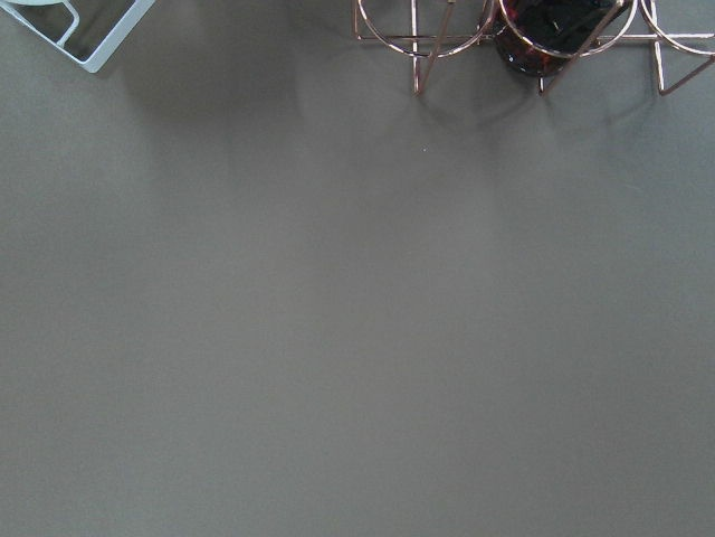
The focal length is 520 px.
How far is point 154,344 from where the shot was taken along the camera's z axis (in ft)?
1.15

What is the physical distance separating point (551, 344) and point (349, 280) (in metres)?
0.14

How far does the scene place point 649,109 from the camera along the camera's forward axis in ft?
1.23

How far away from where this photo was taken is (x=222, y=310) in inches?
13.96

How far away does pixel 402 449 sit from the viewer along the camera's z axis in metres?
0.35

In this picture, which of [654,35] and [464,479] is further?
[654,35]

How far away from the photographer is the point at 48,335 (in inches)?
13.81

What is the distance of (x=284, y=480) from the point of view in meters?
0.34

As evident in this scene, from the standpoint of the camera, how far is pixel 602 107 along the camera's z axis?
373 mm

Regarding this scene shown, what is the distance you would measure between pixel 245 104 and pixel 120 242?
0.424 feet

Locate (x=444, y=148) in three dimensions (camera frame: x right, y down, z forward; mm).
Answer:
(61, -87, 368)

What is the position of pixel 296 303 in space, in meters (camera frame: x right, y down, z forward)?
(-0.042, 0.022, 0.356)

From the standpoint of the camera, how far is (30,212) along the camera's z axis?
35.8 cm

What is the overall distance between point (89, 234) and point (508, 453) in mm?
322

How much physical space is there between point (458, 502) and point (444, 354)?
0.10 m

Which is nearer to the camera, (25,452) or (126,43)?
(25,452)

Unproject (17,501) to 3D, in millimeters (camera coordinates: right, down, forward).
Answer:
(-224, 152, 340)

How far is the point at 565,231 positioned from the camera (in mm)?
364

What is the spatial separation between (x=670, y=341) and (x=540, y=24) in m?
0.23

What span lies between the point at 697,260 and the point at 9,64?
50.7cm
